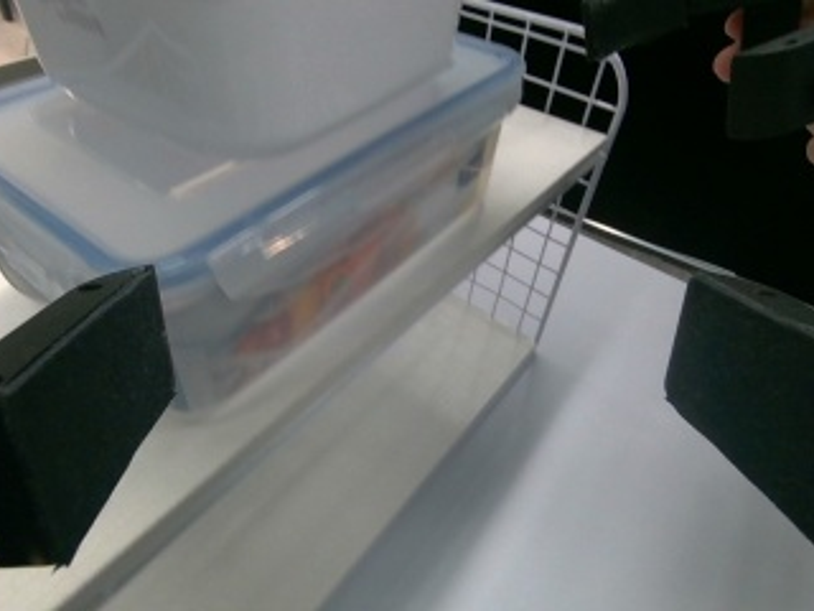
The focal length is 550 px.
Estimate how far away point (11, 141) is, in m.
0.163
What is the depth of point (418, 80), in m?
0.196
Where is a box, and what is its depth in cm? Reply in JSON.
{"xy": [270, 235], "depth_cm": 14.4}
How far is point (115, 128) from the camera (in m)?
0.171
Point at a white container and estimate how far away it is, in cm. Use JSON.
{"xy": [240, 75], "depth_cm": 14.2}
